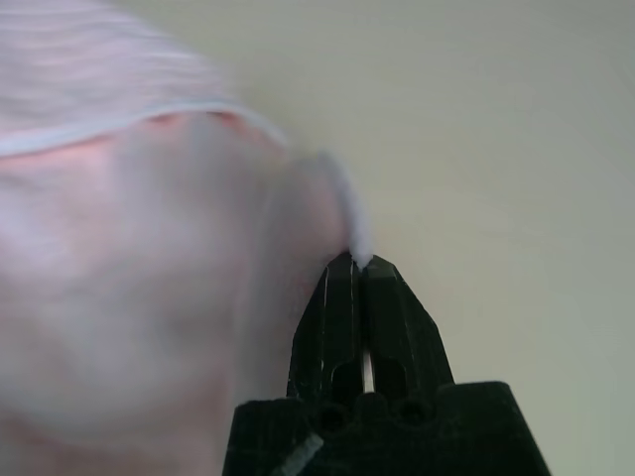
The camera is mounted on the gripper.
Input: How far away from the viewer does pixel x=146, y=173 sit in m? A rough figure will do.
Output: 0.18 m.
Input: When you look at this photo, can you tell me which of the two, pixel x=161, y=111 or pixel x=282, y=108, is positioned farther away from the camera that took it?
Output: Pixel x=282, y=108.
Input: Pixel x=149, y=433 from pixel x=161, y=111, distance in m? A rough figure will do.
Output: 0.15 m.
